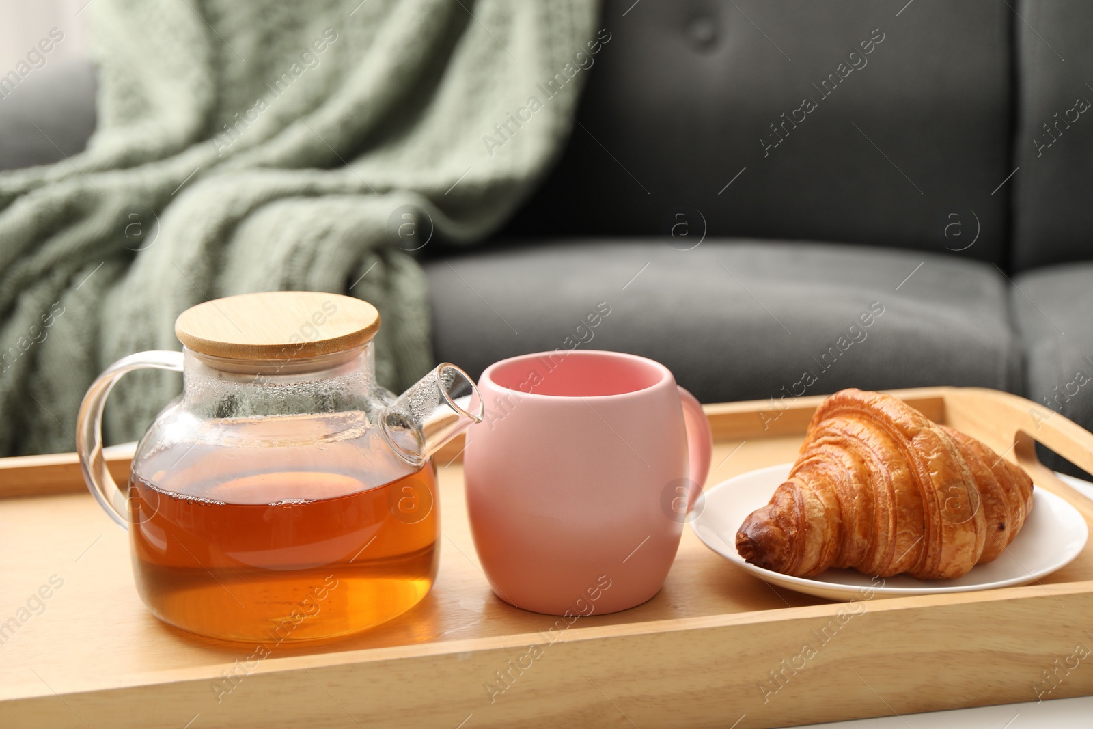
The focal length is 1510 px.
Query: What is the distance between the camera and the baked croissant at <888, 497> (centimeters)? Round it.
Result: The baked croissant at <888, 497> sits about 74 centimeters away.
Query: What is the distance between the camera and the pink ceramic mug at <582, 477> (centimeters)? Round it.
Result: The pink ceramic mug at <582, 477> sits about 69 centimeters away.
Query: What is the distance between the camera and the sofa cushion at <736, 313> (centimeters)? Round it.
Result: The sofa cushion at <736, 313> sits about 123 centimeters away.
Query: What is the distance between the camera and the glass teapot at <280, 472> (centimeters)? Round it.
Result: The glass teapot at <280, 472> sits about 68 centimeters away.
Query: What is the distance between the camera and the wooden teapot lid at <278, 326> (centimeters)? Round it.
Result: The wooden teapot lid at <278, 326> sits about 67 centimeters away.
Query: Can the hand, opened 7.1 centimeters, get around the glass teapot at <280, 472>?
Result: nope
